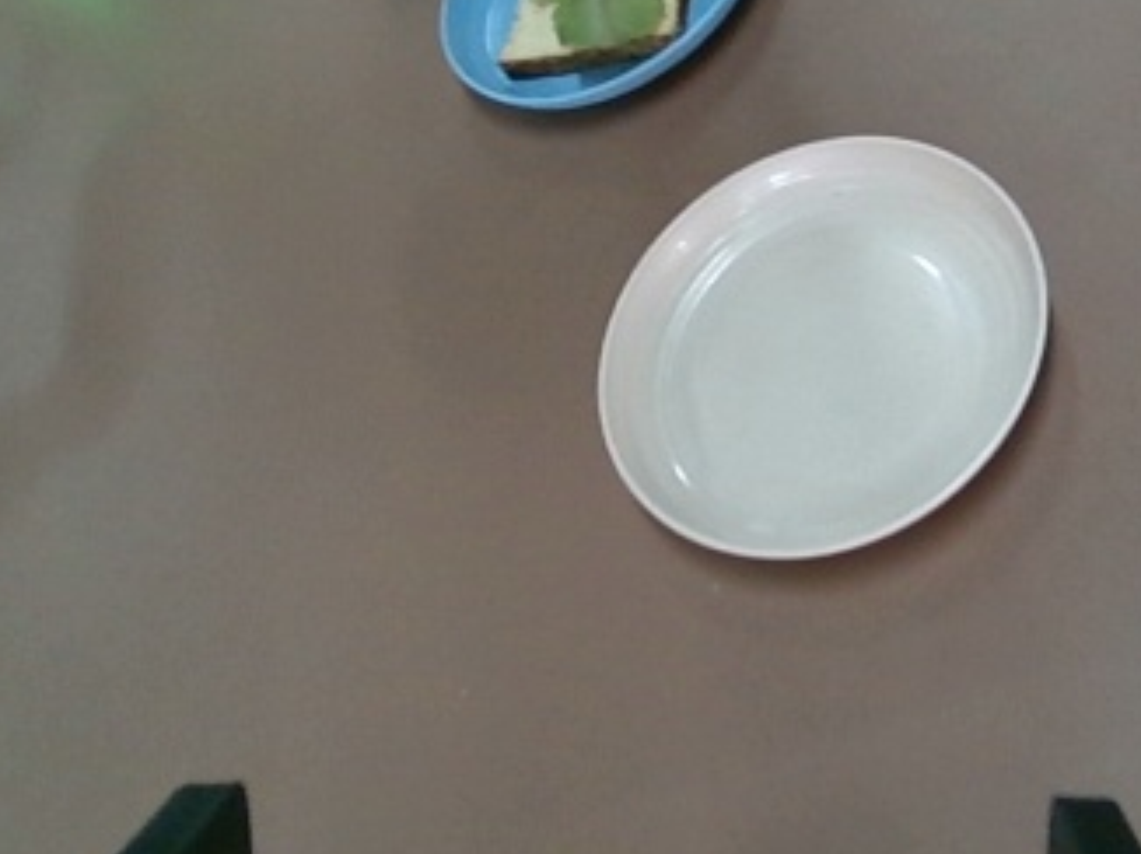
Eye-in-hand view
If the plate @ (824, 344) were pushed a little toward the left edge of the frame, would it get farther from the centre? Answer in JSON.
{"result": "no"}
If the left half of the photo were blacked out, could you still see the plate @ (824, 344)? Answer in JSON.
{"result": "yes"}
